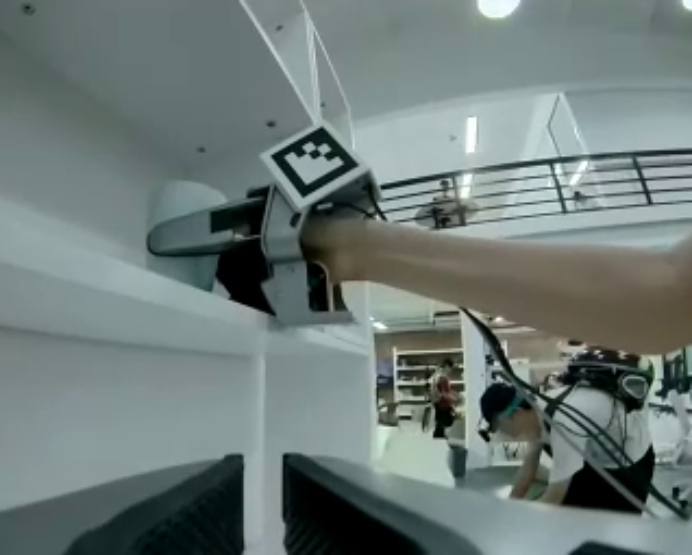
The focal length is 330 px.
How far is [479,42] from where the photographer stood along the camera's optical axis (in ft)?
13.56

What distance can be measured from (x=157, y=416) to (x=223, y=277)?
267mm

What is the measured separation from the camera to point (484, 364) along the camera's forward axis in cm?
357.2

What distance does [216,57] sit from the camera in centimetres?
32.1

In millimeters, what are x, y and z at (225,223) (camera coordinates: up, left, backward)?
(44, 94, -246)

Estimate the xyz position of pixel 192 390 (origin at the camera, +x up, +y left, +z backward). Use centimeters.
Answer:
(-18.5, 24.1, -47.0)

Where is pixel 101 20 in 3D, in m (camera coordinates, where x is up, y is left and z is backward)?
(0.277, 0.233, -0.230)

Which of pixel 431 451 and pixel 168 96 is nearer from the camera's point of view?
pixel 168 96

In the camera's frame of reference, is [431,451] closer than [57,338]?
No

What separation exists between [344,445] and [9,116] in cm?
74.9

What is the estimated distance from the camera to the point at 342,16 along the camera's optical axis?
12.308 feet

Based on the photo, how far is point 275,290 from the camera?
25.2 cm

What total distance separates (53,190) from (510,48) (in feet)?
18.70

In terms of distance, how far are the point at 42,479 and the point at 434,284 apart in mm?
422

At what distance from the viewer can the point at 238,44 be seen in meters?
0.31

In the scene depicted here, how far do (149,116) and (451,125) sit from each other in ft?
18.93

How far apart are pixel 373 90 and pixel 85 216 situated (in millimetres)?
5093

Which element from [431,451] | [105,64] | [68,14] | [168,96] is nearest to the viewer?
[68,14]

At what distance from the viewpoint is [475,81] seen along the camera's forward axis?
14.571 ft

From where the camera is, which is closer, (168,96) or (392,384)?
(168,96)

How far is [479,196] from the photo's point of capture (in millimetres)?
4557

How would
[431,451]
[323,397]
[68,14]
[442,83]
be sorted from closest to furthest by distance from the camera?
[68,14]
[323,397]
[431,451]
[442,83]

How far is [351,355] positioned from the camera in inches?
26.26
